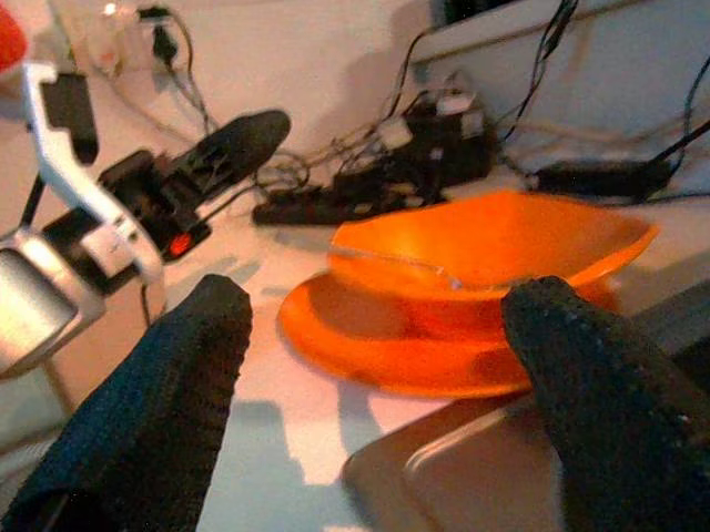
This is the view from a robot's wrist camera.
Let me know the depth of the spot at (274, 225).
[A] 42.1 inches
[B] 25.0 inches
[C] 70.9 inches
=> [B] 25.0 inches
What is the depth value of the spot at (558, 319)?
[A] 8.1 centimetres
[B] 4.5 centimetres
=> [A] 8.1 centimetres
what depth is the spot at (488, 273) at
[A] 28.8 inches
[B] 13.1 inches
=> [B] 13.1 inches
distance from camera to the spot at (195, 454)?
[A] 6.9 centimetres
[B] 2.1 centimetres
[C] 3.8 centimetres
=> [A] 6.9 centimetres
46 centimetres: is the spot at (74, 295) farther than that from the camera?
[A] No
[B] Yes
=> [A] No
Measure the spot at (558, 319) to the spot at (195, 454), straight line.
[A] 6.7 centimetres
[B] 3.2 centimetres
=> [A] 6.7 centimetres
